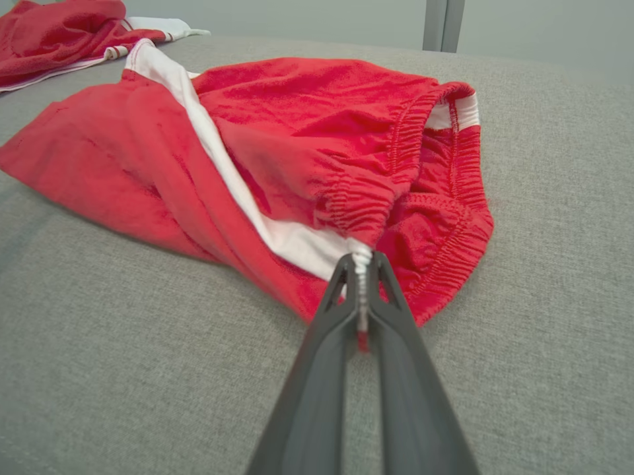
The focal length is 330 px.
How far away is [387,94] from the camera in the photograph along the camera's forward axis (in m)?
0.212

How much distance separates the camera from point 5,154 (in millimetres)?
227

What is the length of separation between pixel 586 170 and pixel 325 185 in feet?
0.582

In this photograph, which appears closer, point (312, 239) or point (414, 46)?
point (312, 239)

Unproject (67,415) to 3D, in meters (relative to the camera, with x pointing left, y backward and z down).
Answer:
(0.113, -0.156, 0.081)

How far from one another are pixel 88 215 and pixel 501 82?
32.7cm

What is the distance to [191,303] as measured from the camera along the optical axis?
0.549ft

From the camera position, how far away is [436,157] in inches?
7.21

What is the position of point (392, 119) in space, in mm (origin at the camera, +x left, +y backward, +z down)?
(-42, -176, -65)

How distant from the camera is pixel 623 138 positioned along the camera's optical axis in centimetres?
20.2

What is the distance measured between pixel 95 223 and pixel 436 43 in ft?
2.078

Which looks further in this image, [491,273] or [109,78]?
[109,78]

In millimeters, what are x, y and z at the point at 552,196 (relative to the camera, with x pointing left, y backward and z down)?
(-136, -174, -24)

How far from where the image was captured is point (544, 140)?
0.675ft

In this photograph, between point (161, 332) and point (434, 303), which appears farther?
point (161, 332)

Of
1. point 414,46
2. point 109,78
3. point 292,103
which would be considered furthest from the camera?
point 414,46

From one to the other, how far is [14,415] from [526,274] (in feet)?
0.838

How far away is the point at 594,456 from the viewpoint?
0.344ft

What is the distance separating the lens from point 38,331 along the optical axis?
0.178 metres

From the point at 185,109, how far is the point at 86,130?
6.8cm

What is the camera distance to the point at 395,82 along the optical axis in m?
0.214

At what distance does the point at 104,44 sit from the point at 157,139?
1.008ft

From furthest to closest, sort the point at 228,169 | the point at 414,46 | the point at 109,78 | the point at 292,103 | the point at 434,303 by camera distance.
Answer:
the point at 414,46 > the point at 109,78 > the point at 292,103 > the point at 228,169 > the point at 434,303
